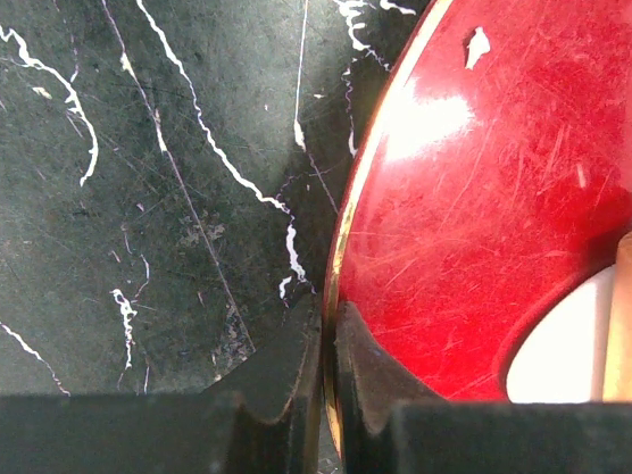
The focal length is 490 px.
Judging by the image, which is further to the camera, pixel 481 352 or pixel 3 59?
pixel 481 352

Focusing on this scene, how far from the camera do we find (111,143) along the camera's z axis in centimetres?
11.8

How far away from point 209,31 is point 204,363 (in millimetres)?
94

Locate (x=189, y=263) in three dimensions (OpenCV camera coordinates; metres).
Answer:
(-0.034, 0.007, 0.135)

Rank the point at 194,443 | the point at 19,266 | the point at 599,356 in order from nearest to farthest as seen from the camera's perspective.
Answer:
the point at 194,443
the point at 19,266
the point at 599,356

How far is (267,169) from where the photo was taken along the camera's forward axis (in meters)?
0.128

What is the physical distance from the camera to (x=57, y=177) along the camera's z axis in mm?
118

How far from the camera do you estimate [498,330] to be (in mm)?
166

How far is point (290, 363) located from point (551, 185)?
0.325 feet

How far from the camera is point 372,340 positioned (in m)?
0.106

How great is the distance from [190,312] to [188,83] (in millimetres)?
63

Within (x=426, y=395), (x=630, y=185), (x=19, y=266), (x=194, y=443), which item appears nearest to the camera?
(x=194, y=443)

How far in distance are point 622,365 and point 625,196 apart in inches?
2.20

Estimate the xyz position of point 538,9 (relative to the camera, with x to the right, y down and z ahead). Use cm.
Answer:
(5.5, -5.6, 12.0)

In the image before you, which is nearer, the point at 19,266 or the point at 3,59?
the point at 3,59

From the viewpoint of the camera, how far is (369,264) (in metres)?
0.142

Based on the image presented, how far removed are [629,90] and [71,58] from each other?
14.4 centimetres

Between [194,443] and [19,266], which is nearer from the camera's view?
[194,443]

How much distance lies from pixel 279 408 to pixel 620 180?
0.440 ft

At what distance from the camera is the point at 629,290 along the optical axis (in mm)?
145

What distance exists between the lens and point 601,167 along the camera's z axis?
14.5cm

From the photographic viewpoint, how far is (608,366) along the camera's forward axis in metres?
0.165

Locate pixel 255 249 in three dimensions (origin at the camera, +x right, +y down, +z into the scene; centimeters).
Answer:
(-1.7, 0.4, 13.7)
